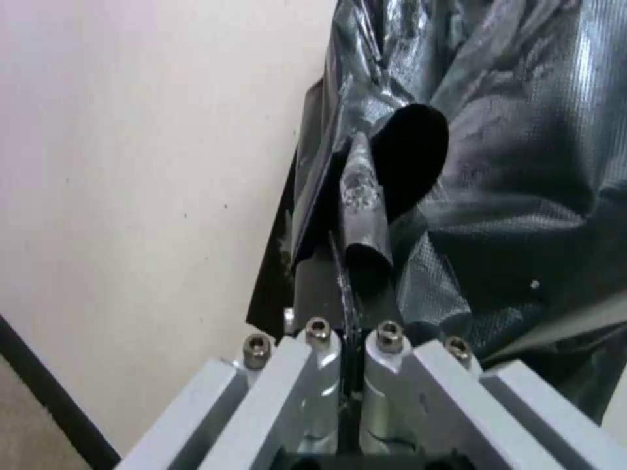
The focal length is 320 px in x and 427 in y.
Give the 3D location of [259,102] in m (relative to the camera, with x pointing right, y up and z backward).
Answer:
(-0.070, 0.126, -0.401)

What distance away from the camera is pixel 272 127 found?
0.397 m

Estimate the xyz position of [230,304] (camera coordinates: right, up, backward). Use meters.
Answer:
(-0.117, -0.072, -0.443)

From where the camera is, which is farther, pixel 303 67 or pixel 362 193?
pixel 303 67

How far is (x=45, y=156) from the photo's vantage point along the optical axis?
57.2cm

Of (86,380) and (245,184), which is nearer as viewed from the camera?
(245,184)

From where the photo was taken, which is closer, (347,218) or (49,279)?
(347,218)

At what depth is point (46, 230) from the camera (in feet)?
1.934

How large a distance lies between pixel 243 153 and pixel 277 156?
0.050m

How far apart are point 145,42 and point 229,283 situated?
294 mm

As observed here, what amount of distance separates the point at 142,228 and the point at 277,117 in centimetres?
26.5

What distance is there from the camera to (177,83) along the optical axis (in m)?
0.446

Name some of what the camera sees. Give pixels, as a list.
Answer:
- trash bag [392,170]

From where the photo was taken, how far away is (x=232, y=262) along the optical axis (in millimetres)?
435

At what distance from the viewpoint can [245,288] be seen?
432 mm

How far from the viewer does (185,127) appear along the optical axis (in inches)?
17.56

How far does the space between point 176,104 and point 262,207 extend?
0.578ft

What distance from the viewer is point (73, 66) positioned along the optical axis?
1.717ft
